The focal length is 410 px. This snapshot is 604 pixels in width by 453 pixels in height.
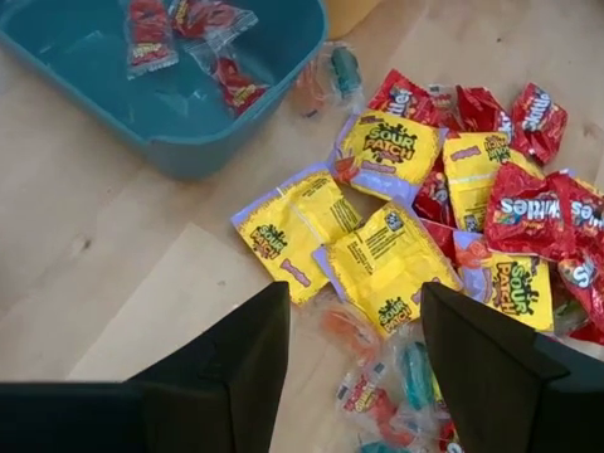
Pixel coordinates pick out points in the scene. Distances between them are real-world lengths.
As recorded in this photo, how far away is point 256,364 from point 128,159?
238mm

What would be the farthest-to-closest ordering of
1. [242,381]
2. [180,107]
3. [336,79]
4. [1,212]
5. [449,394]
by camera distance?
[336,79], [180,107], [1,212], [449,394], [242,381]

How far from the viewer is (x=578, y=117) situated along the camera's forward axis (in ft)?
1.35

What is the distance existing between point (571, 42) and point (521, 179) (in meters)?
0.28

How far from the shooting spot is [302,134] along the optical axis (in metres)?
0.31

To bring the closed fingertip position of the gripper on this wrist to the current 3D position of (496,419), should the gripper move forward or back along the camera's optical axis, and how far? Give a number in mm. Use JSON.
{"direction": "back", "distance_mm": 41}

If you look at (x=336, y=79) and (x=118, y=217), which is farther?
(x=336, y=79)

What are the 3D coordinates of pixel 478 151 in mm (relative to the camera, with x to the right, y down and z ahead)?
(135, -57, 304)

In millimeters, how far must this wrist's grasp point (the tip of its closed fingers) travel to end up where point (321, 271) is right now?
166

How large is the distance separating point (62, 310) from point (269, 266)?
4.77 inches

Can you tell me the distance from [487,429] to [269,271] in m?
0.20

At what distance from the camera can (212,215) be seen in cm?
27.6

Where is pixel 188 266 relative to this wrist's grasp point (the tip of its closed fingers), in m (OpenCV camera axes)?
(-0.087, 0.005, 0.152)

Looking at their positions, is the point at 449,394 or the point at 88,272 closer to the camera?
the point at 449,394

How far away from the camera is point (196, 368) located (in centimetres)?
6.3

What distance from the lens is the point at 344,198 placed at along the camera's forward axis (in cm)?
29.0

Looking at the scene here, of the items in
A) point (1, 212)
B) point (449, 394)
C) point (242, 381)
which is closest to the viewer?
point (242, 381)

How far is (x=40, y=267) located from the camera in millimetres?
240

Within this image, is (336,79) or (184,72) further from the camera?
(336,79)

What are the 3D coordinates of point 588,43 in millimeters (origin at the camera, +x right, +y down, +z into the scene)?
(335, -214, 458)

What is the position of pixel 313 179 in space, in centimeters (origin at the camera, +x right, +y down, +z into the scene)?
(0.9, -3.3, 29.0)

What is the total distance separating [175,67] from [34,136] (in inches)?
4.04

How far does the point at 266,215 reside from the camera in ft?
0.90

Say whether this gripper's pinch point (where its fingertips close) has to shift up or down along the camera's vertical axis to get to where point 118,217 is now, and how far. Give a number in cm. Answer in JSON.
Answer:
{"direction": "up", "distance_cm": 2.6}

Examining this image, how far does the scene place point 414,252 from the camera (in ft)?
0.90

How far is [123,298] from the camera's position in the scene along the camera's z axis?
0.25m

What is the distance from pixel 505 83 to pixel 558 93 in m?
0.07
